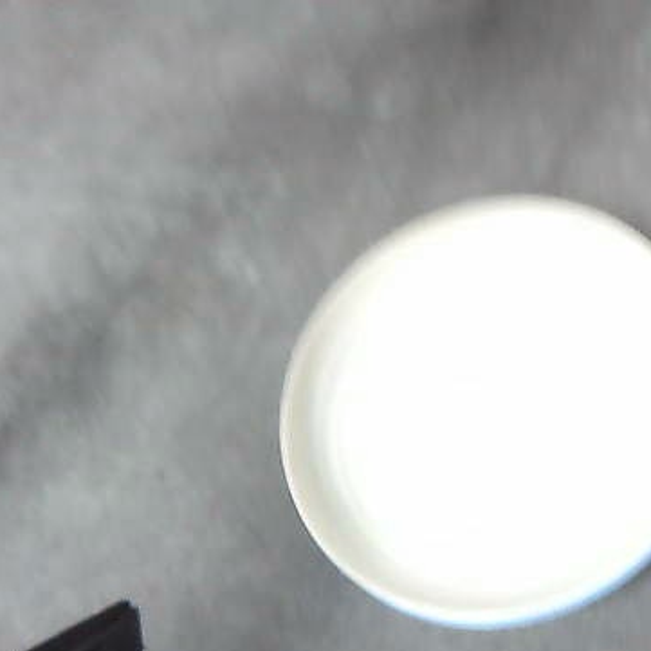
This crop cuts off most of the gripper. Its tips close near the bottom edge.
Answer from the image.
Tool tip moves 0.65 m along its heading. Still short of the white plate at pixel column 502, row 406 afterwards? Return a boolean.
False
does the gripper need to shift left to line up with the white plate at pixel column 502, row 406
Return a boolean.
False
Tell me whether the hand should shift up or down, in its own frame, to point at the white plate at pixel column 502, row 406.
Down
